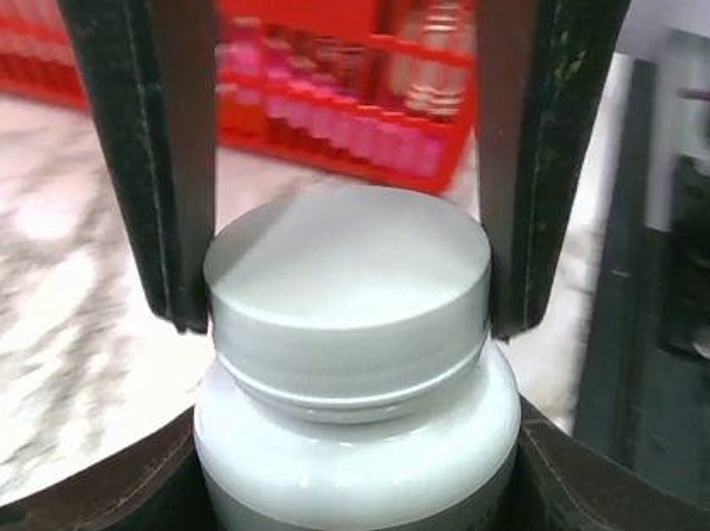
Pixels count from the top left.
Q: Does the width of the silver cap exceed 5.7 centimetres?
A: No.
